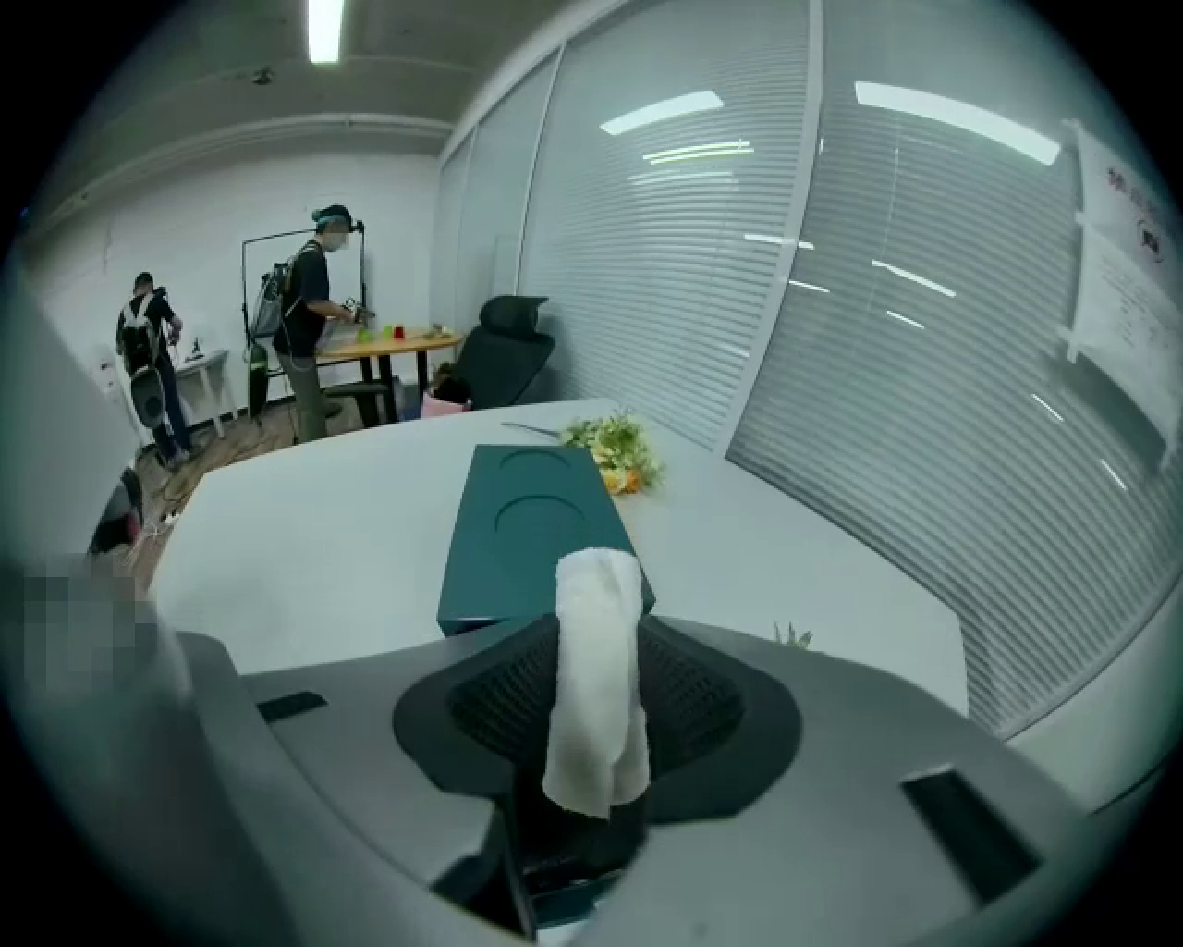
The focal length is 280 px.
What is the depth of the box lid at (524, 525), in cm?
26.0
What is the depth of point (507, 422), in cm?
59.0
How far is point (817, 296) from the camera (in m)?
0.392
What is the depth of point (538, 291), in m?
1.023
